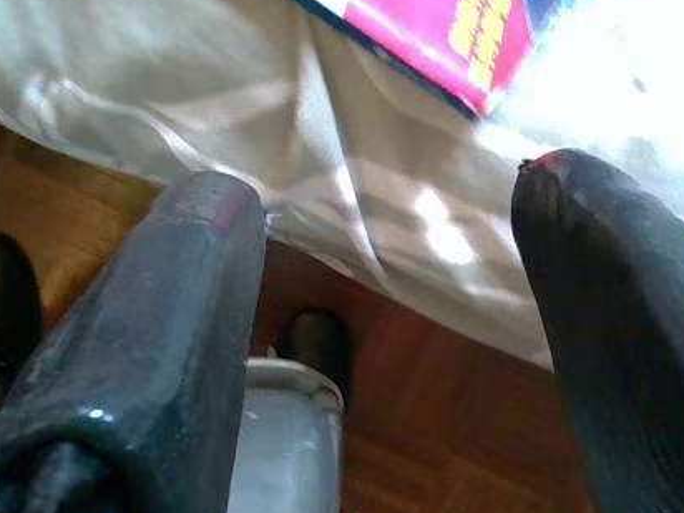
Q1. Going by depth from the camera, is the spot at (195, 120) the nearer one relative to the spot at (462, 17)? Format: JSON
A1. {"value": false}

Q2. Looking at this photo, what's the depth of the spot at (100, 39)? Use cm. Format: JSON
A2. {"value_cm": 23.1}

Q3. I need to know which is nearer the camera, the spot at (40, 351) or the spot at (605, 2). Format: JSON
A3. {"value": "spot at (40, 351)"}

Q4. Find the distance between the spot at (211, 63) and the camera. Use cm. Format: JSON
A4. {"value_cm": 22.5}

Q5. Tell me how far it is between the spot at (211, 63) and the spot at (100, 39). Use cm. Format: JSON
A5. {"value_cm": 4.0}

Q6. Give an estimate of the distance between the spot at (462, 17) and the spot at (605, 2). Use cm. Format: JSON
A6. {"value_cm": 4.7}

